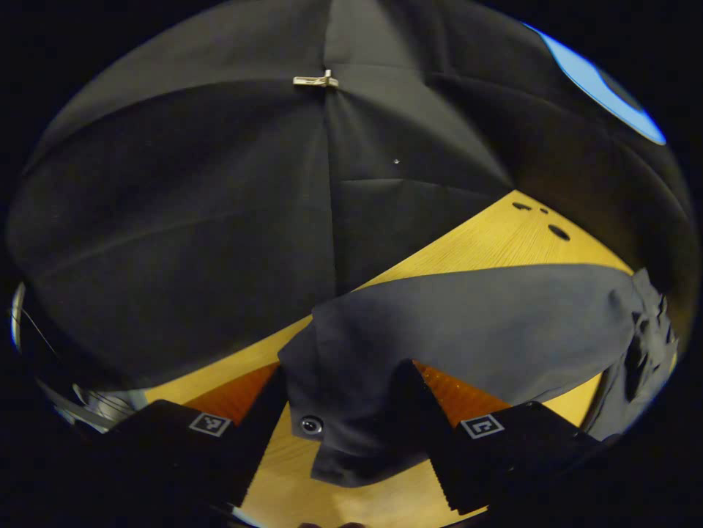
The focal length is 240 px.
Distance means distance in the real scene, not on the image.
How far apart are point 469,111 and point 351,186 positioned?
0.36 meters

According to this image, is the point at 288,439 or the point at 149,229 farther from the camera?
the point at 149,229

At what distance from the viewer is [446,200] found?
21.51 inches

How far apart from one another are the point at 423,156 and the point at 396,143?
73mm

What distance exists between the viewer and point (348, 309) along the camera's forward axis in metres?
0.16

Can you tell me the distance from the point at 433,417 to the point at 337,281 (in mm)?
591

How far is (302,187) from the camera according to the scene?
1.678 feet

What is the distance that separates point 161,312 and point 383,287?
676 millimetres

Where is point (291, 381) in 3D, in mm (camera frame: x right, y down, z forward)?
(-37, 81, 124)

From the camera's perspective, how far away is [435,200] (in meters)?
0.55

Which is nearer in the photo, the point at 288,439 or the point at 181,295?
the point at 288,439

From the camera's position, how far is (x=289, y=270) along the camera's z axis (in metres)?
0.61

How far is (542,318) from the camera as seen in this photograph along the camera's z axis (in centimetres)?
16.2

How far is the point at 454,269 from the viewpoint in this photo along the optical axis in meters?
0.23

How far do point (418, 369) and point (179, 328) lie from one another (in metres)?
0.74

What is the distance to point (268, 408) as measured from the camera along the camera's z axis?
97mm

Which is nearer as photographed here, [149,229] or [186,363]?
[149,229]

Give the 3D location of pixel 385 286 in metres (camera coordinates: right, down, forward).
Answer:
(0.026, 0.019, 0.176)

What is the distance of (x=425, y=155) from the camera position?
48.5cm

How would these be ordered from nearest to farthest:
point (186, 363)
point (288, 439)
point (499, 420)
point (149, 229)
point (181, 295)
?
point (499, 420) < point (288, 439) < point (149, 229) < point (181, 295) < point (186, 363)

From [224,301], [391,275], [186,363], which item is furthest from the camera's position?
[186,363]

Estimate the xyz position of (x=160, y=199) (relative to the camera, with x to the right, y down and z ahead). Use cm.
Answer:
(-40.8, -15.9, 36.0)

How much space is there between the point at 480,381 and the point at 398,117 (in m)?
0.57
